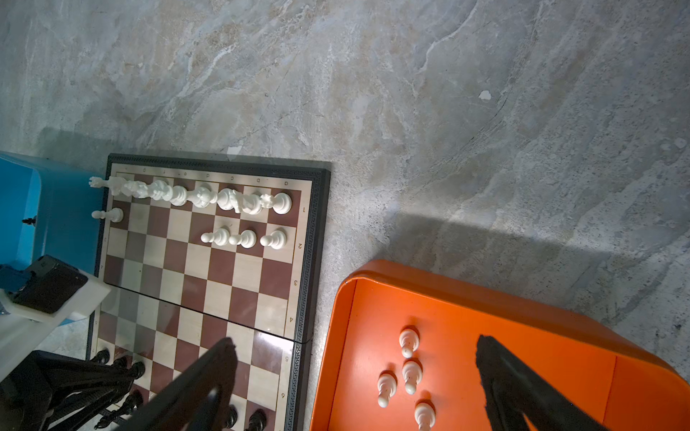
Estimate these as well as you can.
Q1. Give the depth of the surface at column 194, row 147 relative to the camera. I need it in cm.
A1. About 27.9 centimetres.

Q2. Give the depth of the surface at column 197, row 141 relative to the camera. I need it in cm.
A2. About 27.8 centimetres.

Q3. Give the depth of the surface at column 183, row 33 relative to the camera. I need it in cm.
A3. About 29.0 centimetres.

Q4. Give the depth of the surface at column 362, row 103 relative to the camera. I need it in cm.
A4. About 22.2 centimetres.

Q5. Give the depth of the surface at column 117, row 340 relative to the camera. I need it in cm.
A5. About 28.0 centimetres.

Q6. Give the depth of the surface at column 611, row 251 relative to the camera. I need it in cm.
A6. About 16.6 centimetres.

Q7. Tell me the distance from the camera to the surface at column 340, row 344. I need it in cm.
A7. About 20.2 centimetres.

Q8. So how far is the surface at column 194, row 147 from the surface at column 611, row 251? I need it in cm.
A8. About 38.8 centimetres.

